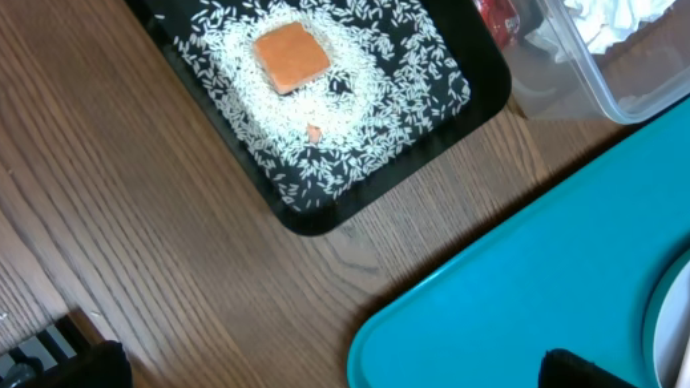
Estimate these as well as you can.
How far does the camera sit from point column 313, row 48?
The depth is 286 mm.
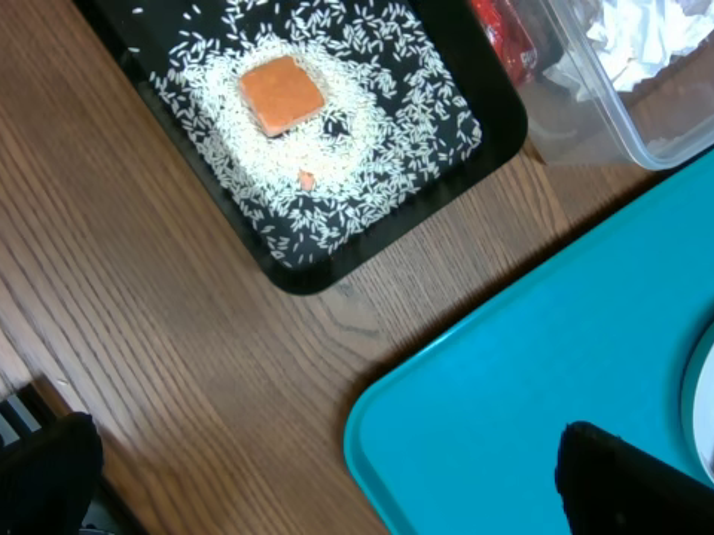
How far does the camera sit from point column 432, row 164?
The depth is 329 mm.
